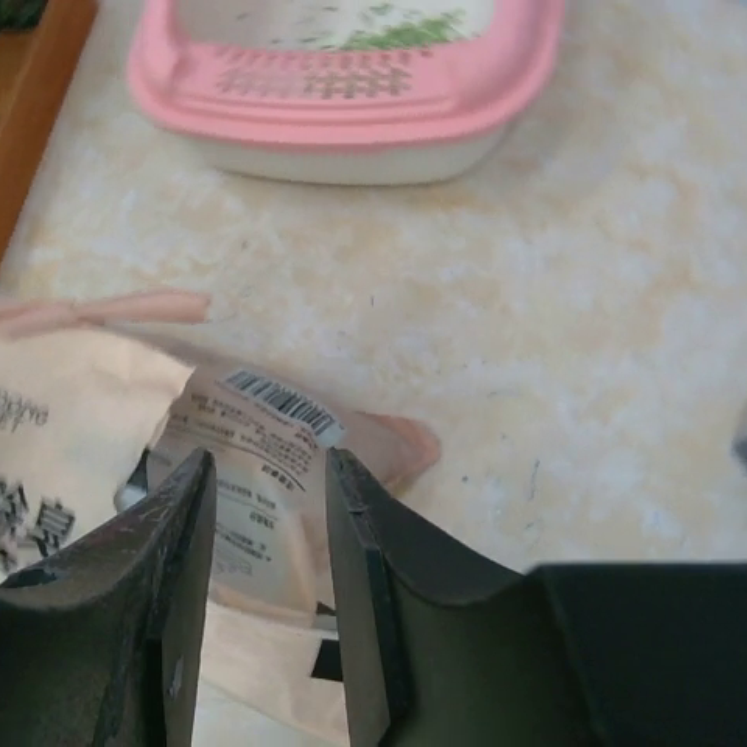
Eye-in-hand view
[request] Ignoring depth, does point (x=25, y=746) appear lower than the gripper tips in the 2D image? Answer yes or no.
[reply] Yes.
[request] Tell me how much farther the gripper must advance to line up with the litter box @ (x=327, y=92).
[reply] 286mm.
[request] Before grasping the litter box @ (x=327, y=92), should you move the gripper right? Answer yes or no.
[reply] Yes.
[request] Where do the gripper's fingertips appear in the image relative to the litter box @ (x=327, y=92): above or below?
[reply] Below.
